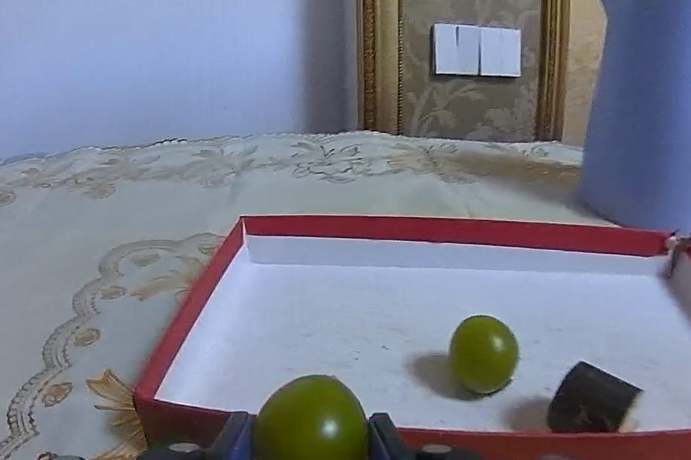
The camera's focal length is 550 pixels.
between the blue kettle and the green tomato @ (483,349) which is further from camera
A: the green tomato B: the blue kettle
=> B
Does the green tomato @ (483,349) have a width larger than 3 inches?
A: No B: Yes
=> A
